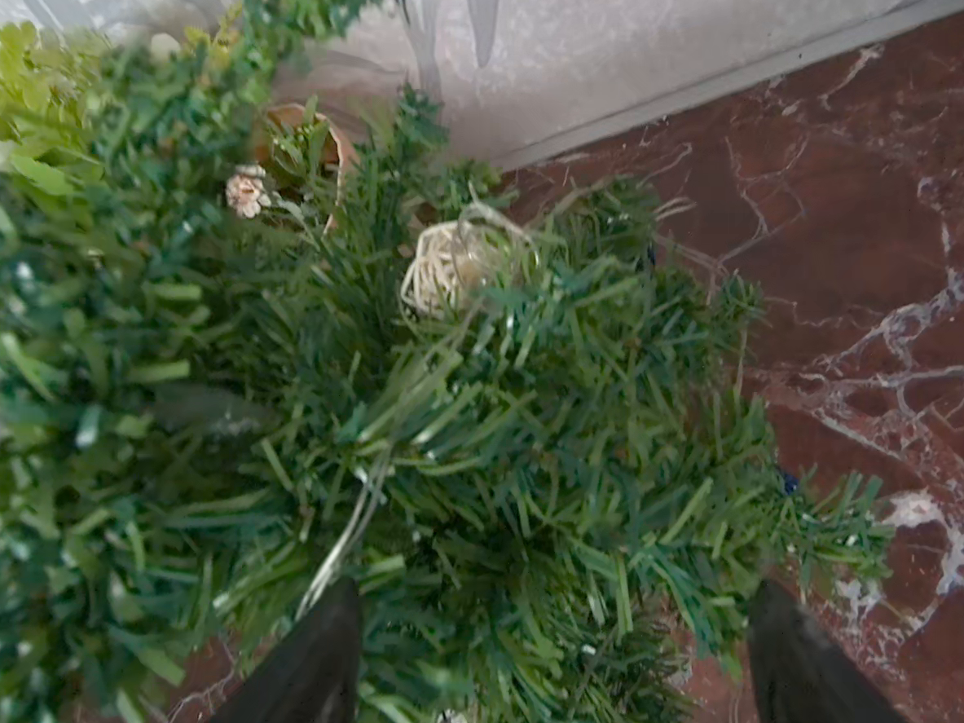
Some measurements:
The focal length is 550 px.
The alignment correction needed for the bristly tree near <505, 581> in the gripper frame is 1.3 cm to the left and 4.4 cm down.
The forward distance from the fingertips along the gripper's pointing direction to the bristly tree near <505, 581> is 3.7 cm.
